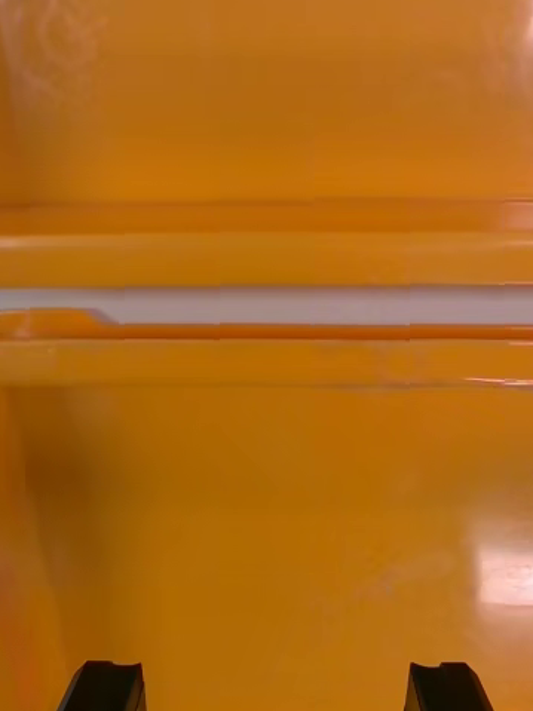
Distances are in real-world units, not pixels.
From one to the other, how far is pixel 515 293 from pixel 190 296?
0.130m

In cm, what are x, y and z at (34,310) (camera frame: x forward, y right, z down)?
(24.1, -9.4, -1.8)

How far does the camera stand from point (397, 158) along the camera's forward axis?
21.8cm

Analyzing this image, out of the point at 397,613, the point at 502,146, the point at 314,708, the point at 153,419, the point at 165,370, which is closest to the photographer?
the point at 165,370

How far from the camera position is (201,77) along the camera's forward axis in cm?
21.3

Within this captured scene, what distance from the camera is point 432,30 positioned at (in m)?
0.205

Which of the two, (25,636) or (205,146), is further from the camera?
(25,636)

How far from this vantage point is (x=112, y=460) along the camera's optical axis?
26.5 centimetres

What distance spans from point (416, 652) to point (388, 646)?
15mm

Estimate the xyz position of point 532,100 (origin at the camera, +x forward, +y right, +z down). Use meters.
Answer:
(0.210, 0.094, -0.090)

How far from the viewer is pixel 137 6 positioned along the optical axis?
0.680 feet

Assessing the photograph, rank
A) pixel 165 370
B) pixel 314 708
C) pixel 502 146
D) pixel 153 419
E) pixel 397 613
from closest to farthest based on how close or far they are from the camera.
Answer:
pixel 165 370 < pixel 502 146 < pixel 153 419 < pixel 397 613 < pixel 314 708

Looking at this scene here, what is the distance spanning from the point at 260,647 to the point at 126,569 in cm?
8.2

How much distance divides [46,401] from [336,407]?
0.413 ft

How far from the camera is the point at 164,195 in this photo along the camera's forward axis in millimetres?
226

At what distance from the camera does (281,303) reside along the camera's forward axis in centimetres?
23.8

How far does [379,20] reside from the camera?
0.673ft

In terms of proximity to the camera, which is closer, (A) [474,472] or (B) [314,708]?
(A) [474,472]

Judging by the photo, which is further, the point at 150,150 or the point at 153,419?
the point at 153,419

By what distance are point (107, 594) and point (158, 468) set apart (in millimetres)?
80

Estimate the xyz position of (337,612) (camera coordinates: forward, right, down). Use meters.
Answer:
(0.286, 0.036, 0.130)

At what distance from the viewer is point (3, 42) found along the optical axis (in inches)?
8.36

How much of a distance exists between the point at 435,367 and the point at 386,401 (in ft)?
0.245
